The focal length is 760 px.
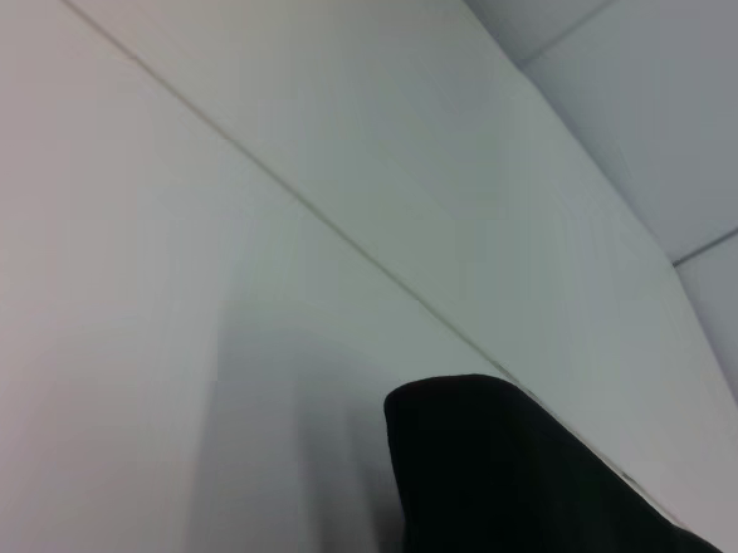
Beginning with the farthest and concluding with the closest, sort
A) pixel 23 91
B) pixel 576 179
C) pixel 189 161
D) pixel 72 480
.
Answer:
1. pixel 576 179
2. pixel 189 161
3. pixel 23 91
4. pixel 72 480

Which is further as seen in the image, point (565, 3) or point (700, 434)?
point (565, 3)

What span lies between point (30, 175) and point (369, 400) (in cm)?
13.4

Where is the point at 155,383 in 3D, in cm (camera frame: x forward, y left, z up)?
(19.6, 5.4, -2.7)

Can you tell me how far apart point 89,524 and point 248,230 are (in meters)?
0.129

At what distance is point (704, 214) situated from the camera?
1007mm

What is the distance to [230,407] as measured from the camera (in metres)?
0.213

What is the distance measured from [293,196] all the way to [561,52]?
2.204ft

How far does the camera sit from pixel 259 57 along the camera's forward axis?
348mm

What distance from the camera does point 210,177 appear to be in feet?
0.875

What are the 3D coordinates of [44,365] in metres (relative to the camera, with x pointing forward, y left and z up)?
(0.173, 0.072, -0.020)

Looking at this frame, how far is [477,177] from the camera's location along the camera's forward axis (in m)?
0.529

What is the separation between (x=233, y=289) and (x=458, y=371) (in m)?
0.139

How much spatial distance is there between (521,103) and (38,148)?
64.4cm

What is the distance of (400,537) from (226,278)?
0.100 meters

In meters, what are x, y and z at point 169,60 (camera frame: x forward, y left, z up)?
(0.285, 0.073, 0.079)

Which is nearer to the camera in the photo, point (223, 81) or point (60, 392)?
point (60, 392)

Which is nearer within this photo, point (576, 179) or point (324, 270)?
point (324, 270)

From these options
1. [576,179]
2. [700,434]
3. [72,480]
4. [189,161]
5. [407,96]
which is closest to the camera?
[72,480]

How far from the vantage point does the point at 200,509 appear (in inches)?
7.33

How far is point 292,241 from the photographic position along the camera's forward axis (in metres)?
0.288

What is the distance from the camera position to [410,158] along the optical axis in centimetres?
44.0

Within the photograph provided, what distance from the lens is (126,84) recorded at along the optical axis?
25.5 centimetres
